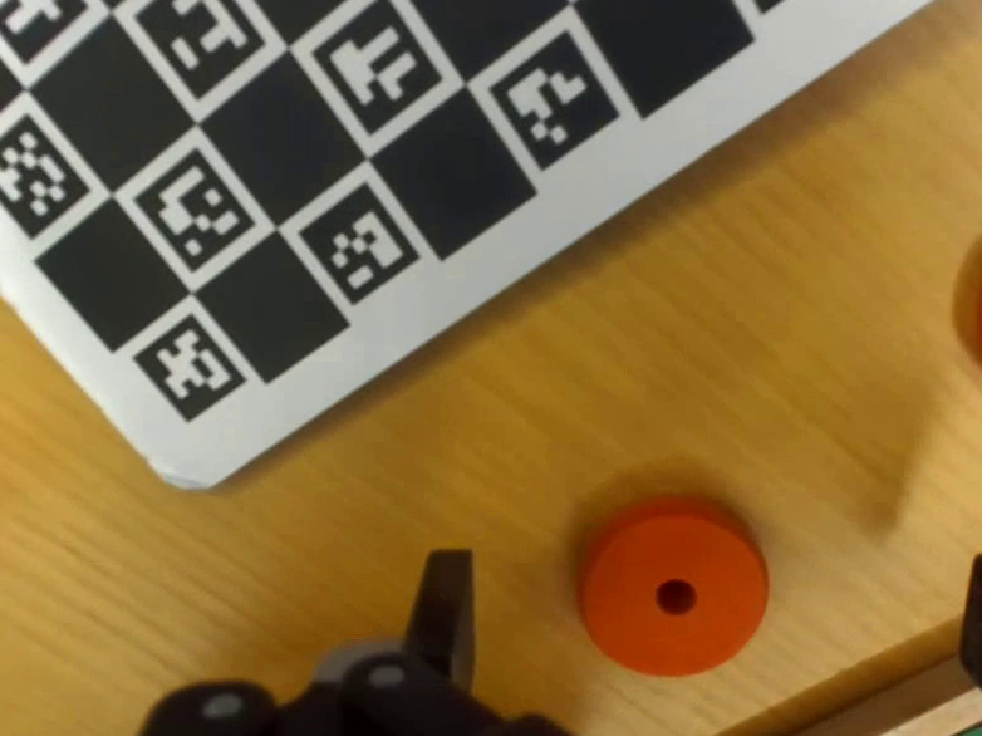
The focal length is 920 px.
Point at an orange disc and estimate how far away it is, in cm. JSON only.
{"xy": [676, 573], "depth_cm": 17.6}
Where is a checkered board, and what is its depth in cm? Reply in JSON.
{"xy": [246, 184], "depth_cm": 15.3}
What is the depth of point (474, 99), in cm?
14.5
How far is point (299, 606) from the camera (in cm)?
19.2
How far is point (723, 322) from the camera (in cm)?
16.9
